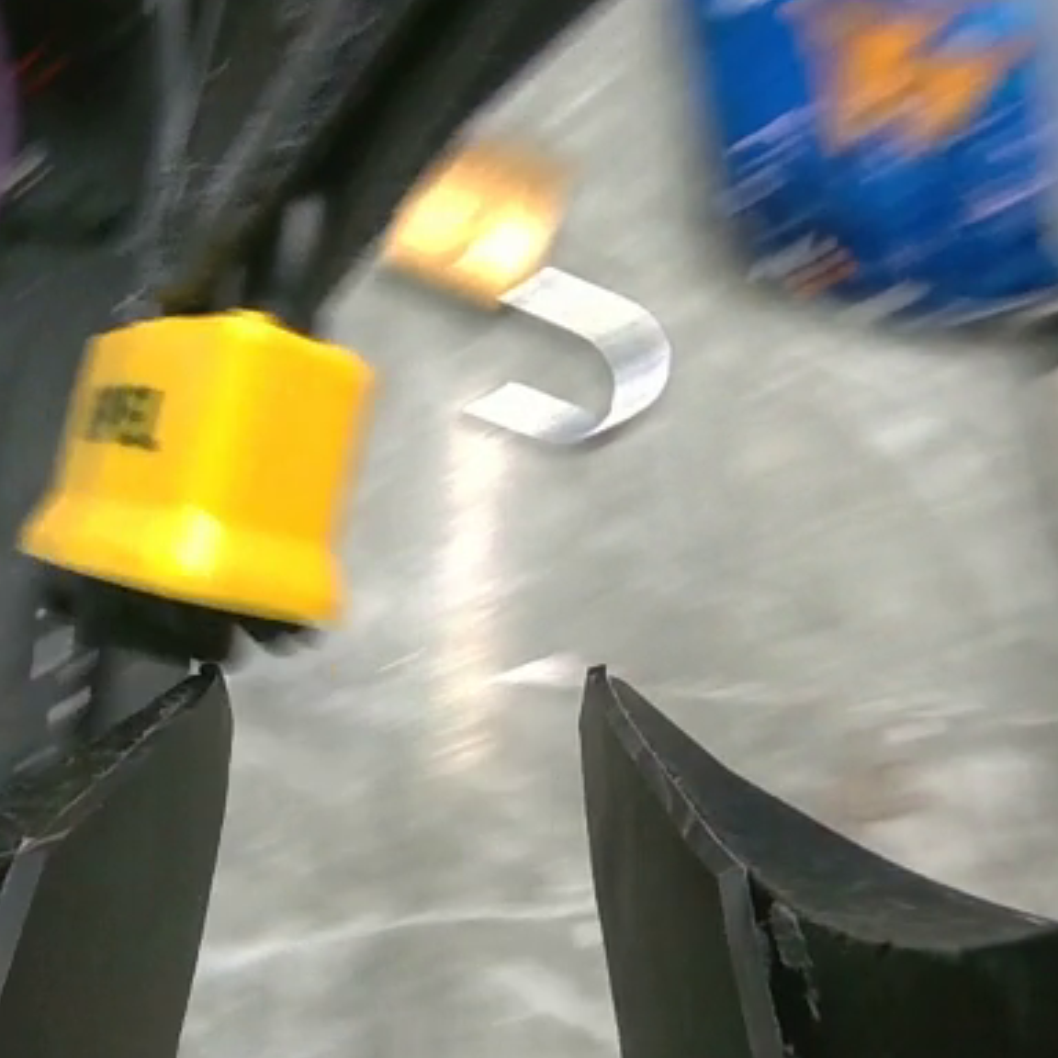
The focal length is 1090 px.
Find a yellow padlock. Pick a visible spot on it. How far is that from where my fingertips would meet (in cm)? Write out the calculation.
Where the fingertips would meet: pixel (399, 704), depth: about 14.9 cm
Yellow padlock: pixel (202, 491), depth: about 12.3 cm
Forward = object depth - fingertip depth = 12.3 - 14.9 = -2.6 cm
Right of the fingertips: about -2.1 cm
Down from the fingertips: about -2.7 cm
Distance = sqrt(forward^2 + right^2 + down^2) = sqrt((-2.6)^2 + (-2.1)^2 + (-2.7)^2) = 4.3 cm
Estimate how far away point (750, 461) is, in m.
0.418
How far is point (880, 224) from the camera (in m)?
0.431
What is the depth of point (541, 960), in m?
0.349
